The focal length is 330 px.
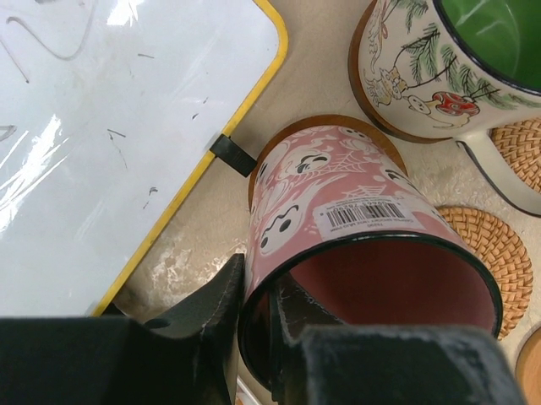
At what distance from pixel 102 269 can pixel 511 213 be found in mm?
281

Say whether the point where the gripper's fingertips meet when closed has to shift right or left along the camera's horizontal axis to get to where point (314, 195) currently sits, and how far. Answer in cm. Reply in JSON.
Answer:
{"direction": "right", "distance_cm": 2.2}

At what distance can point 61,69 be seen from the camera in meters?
0.16

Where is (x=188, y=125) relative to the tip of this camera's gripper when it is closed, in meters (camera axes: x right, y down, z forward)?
(-0.043, -0.073, 0.049)

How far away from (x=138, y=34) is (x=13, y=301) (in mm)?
172

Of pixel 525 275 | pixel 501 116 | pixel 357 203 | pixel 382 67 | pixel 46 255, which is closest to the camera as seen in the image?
pixel 357 203

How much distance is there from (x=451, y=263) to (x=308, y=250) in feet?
0.21

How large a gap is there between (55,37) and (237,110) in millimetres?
98

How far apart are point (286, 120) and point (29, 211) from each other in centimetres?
16.5

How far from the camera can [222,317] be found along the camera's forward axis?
0.08m

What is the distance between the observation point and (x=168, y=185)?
206 mm

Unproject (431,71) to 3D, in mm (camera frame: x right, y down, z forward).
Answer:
(63, -54, 130)

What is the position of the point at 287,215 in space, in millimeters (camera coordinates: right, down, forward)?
(4, 4, 113)

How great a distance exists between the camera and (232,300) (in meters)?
0.10

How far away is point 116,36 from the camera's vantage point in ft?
0.54

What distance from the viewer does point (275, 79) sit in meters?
0.23

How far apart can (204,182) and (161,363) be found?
19.7 centimetres

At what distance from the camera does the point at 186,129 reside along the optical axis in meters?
0.20

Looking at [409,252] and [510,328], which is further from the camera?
[510,328]

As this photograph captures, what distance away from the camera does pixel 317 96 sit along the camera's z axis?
9.00 inches

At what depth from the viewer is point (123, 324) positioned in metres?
0.04

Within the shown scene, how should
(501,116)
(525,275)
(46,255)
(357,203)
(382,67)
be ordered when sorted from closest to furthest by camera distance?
(357,203)
(501,116)
(382,67)
(46,255)
(525,275)

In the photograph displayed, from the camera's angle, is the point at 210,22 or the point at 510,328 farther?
the point at 510,328

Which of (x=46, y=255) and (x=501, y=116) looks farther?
(x=46, y=255)

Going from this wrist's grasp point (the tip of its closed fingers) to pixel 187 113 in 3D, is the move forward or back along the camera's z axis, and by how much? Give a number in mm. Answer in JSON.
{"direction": "forward", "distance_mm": 46}

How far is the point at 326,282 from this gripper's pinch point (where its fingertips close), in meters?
0.04

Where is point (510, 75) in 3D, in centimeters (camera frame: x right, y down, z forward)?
(14.6, -8.0, 20.1)
